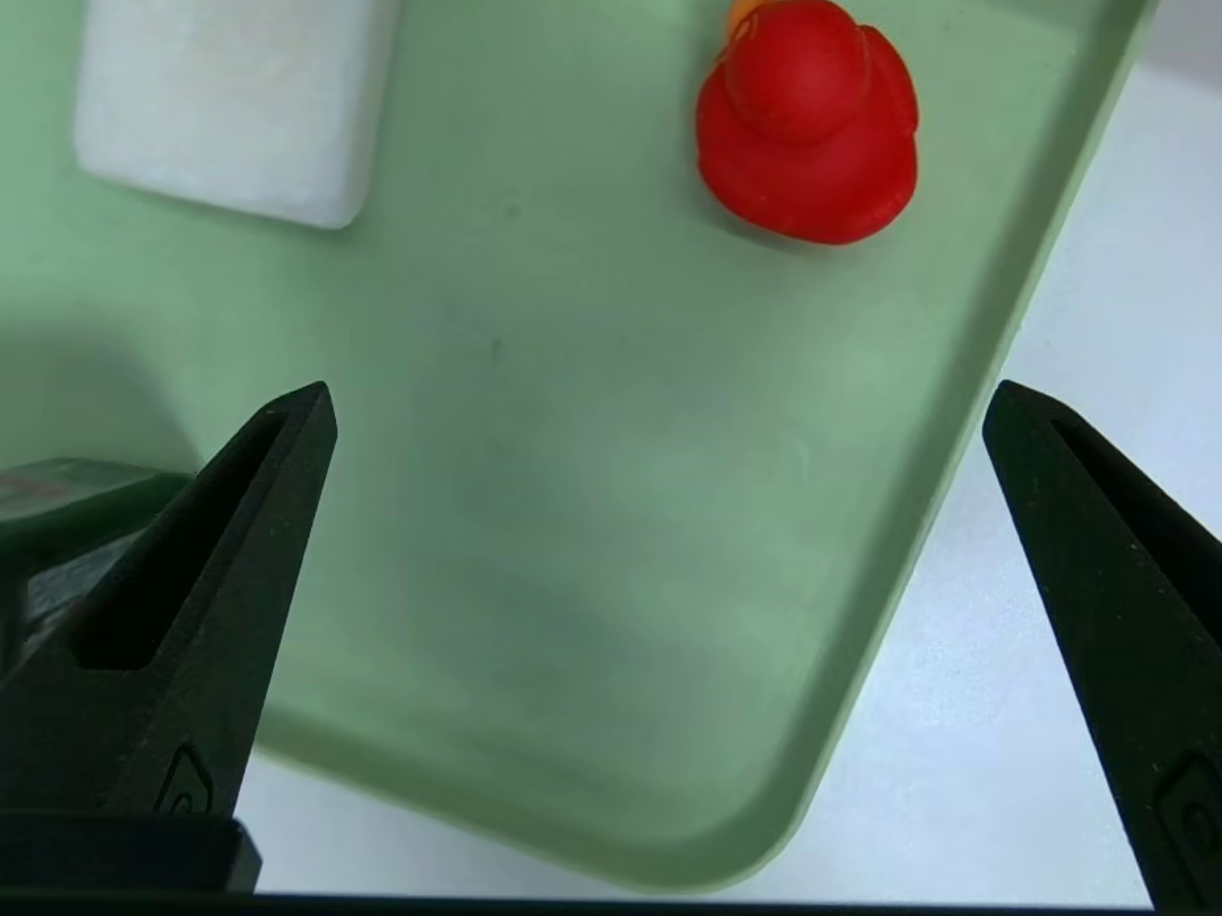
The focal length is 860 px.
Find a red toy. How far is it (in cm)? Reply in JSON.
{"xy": [807, 96], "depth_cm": 15.9}
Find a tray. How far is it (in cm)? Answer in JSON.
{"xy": [661, 393], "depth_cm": 20.8}
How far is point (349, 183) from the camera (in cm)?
18.4
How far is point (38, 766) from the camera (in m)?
0.067
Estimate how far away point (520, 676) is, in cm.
21.6
